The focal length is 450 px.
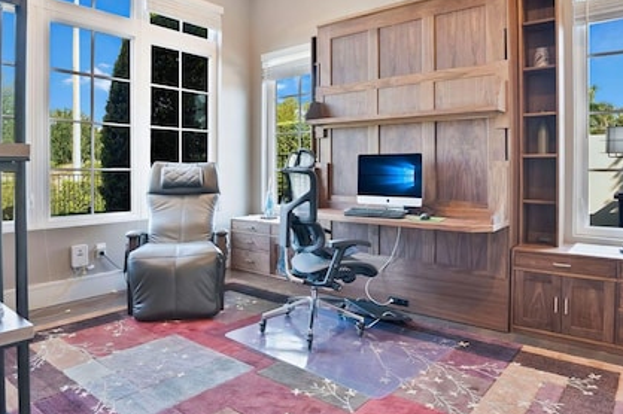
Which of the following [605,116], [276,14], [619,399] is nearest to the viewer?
[619,399]

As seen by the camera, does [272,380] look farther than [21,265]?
Yes

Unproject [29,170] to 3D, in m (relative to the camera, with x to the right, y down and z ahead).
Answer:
(-2.23, -0.30, 3.55)

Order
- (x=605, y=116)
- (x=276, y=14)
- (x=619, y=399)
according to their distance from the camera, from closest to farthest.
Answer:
(x=619, y=399) < (x=605, y=116) < (x=276, y=14)

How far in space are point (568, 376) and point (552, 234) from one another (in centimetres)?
112

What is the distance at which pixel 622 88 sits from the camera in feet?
10.5

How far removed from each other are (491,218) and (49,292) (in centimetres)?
349

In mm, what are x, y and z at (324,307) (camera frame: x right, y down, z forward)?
(99, 777, 3628)

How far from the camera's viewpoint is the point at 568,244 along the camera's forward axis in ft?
11.0

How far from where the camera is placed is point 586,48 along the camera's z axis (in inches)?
129

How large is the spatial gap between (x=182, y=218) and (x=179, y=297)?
2.73ft

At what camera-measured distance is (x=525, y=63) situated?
10.8 feet

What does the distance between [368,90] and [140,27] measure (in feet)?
7.37

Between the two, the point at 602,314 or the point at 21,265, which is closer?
the point at 21,265

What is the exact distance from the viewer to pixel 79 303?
3.84 metres

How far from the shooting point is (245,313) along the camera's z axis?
142 inches

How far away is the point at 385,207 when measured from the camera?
146 inches

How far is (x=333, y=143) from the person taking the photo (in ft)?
13.8

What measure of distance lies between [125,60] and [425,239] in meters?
3.15

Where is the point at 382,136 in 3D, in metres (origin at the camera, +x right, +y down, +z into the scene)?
(0.61, -0.62, 3.88)

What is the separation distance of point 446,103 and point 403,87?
41 centimetres

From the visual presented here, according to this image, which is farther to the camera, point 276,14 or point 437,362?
point 276,14

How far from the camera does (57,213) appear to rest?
12.5 ft
